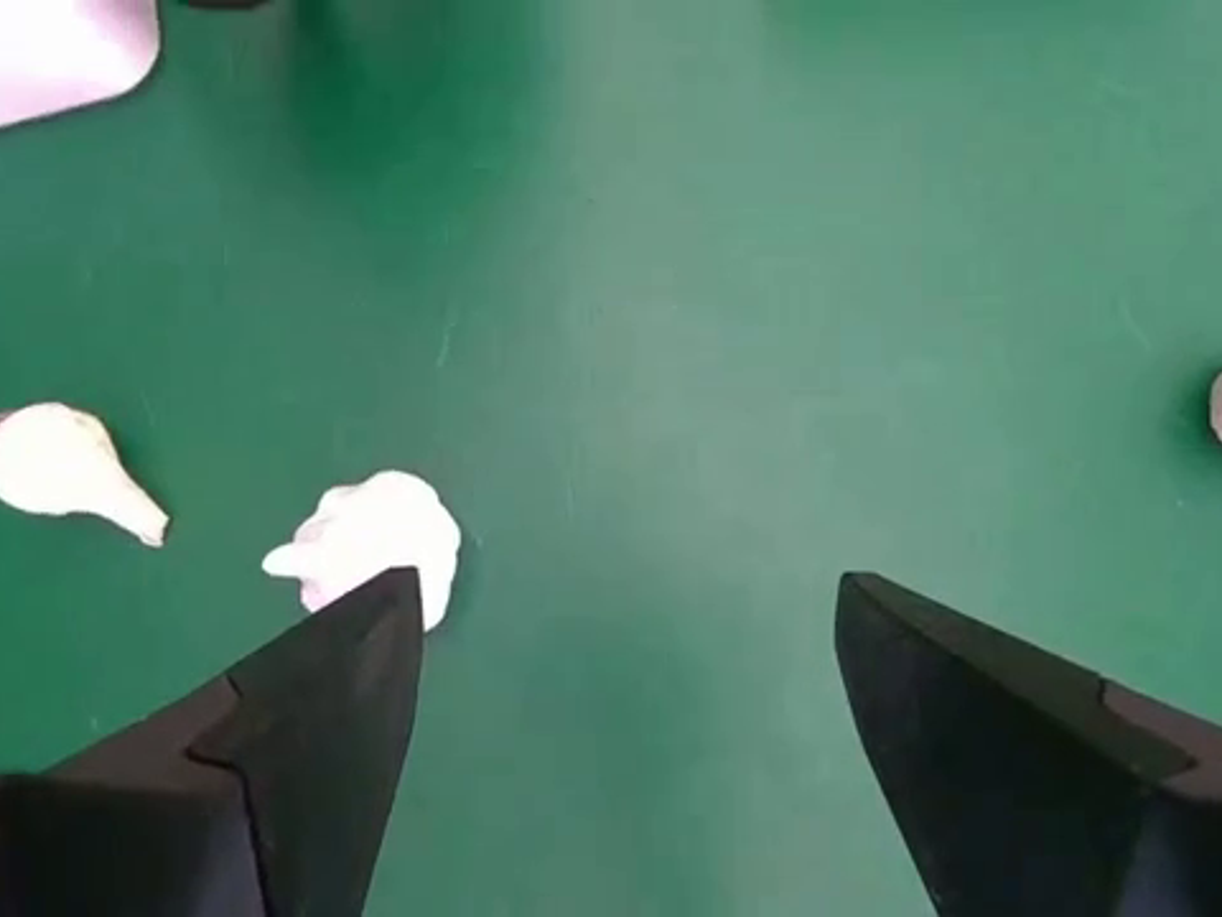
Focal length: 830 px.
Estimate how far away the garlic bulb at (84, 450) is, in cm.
29.1
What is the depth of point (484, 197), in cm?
32.5
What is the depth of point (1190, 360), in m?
0.288
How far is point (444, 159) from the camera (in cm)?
33.0
